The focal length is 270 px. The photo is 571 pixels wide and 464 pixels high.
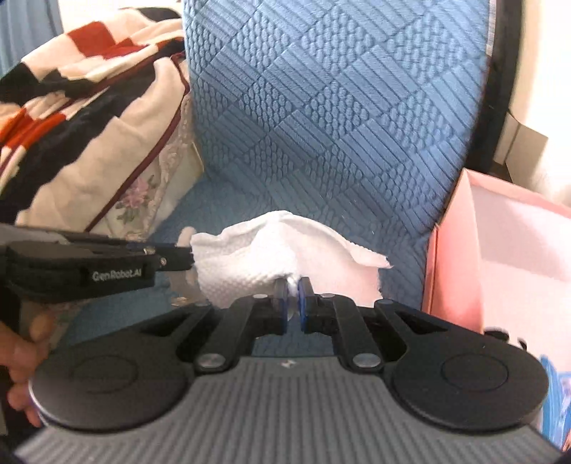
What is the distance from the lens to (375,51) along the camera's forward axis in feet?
0.72

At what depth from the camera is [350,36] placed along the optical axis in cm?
22.0

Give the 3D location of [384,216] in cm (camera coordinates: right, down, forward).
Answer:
(12.3, -1.2, 33.8)

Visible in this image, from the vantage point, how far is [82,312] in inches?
9.57

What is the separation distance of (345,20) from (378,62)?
58 mm

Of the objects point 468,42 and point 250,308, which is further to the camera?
point 468,42

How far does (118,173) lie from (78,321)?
0.19 meters

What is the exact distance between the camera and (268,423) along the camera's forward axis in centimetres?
3.9

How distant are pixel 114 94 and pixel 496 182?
453mm

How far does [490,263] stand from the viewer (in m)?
0.26

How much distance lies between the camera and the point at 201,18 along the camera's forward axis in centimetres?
24.2

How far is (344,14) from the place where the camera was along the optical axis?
207 millimetres

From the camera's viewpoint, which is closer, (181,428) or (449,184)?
(181,428)

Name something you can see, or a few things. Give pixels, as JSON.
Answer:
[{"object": "pink box", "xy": [464, 250]}]

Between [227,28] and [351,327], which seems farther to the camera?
[227,28]

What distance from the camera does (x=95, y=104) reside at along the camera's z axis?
0.24 metres

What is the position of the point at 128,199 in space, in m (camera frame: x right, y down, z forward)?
(-0.205, -0.032, 0.290)

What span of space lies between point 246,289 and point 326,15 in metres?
0.27
